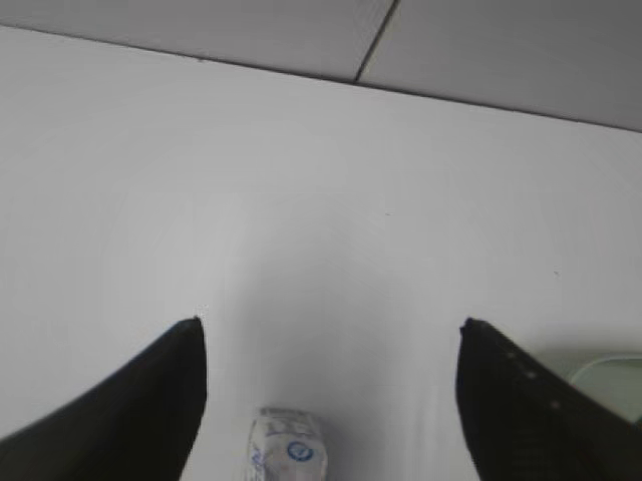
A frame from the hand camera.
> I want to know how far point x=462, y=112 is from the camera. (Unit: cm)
Maybe 41.7 cm.
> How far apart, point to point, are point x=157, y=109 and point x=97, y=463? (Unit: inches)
It's about 13.8 in.
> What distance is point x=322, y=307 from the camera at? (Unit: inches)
Around 14.9 in.
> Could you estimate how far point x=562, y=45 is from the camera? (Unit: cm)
Close to 32.2 cm.
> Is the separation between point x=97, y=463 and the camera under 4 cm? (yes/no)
no
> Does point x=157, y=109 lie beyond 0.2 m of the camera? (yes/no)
yes
